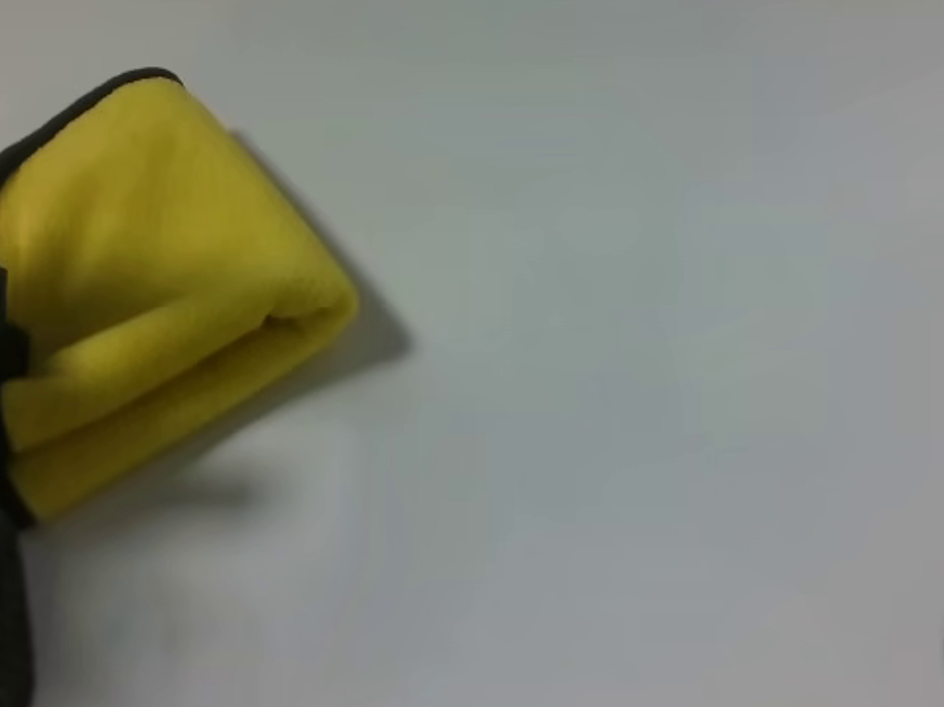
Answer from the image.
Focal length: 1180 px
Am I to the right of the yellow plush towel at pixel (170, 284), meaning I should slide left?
Yes
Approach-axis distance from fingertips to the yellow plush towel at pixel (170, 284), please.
Around 293mm
